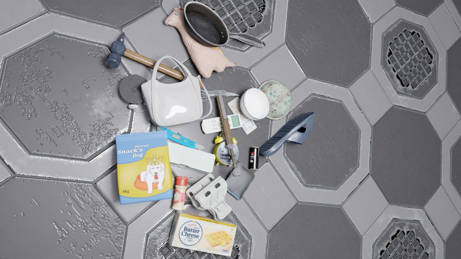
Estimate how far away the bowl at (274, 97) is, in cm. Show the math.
Opposite edges: (269, 79), (281, 119)
True span across the view ≈ 15.4 cm
Apparent span = √((281 − 269)² + (119 − 79)²) = 42 px
Focal length ≈ 330 px
Depth = focal length × true span ÷ apparent span = 330 × 15.4 ÷ 42 = 121.0 cm
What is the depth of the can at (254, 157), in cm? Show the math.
Opposite edges: (254, 146), (253, 169)
True span across the view ≈ 8.3 cm
Apparent span = √((254 − 253)² + (169 − 146)²) = 23 px
Depth = focal length × true span ÷ apparent span = 330 × 8.3 ÷ 23 = 119.1 cm
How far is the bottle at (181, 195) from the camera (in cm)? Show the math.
Opposite edges: (182, 176), (177, 210)
True span across the view ≈ 11.3 cm
Apparent span = √((182 − 177)² + (210 − 176)²) = 34 px
Depth = focal length × true span ÷ apparent span = 330 × 11.3 ÷ 34 = 109.7 cm
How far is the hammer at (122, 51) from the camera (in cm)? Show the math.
Opposite edges: (119, 36), (182, 80)
True span across the view ≈ 25.3 cm
Apparent span = √((182 − 119)² + (80 − 36)²) = 77 px
Depth = focal length × true span ÷ apparent span = 330 × 25.3 ÷ 77 = 108.4 cm
